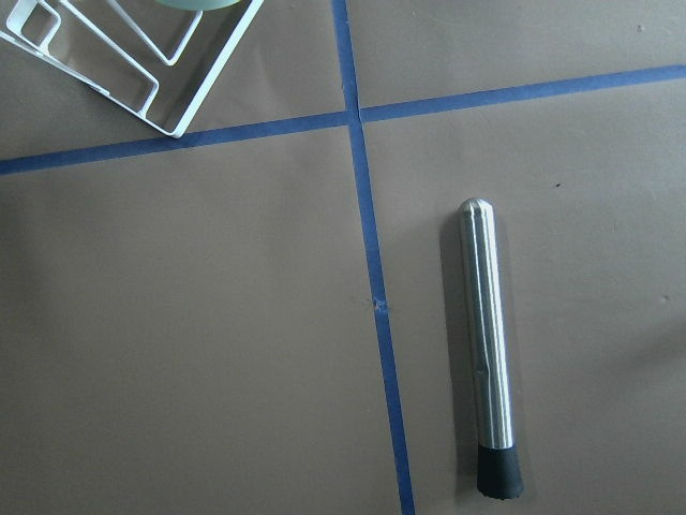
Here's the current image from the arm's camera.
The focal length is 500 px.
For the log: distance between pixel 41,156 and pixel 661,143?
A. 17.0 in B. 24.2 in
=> A.
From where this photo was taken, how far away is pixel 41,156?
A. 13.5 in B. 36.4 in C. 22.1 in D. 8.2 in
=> A.
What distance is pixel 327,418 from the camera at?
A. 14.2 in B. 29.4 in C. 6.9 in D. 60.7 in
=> A.
